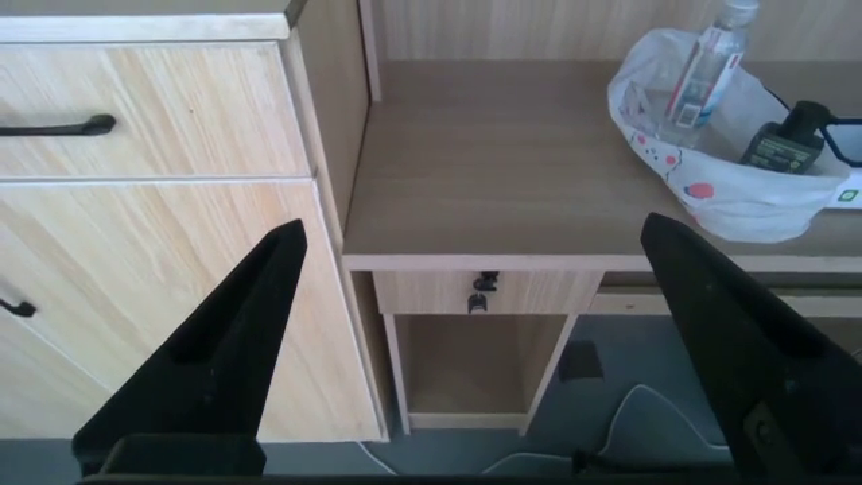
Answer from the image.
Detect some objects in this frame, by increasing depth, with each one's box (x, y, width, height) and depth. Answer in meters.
black bottle: [741, 101, 93, 73], 0.488 m
white plastic bag: [609, 30, 241, 213], 0.495 m
light wood cabinet: [0, 181, 378, 260], 0.521 m
clear plastic bottle: [657, 0, 103, 147], 0.544 m
light wood cabinet: [0, 313, 110, 126], 0.785 m
light wood cabinet: [385, 315, 191, 119], 1.039 m

